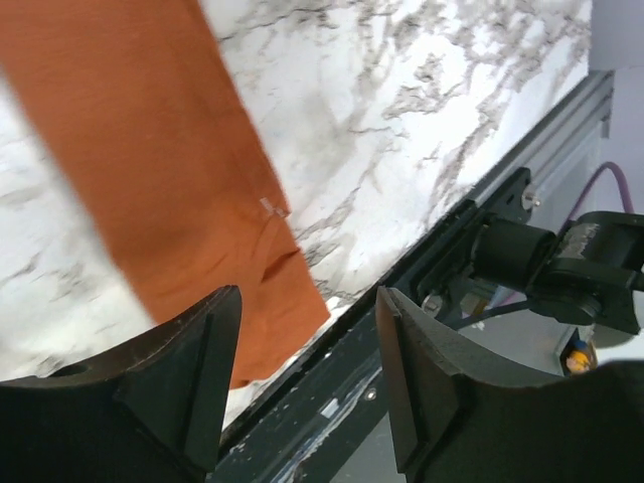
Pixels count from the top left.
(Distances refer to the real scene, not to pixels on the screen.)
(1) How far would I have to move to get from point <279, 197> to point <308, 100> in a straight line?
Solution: 2.3 in
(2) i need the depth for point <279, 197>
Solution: 9.1 in
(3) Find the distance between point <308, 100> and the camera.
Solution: 9.0 in
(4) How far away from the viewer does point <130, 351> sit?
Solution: 3.3 in
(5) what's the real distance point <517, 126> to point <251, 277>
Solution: 12.6 in
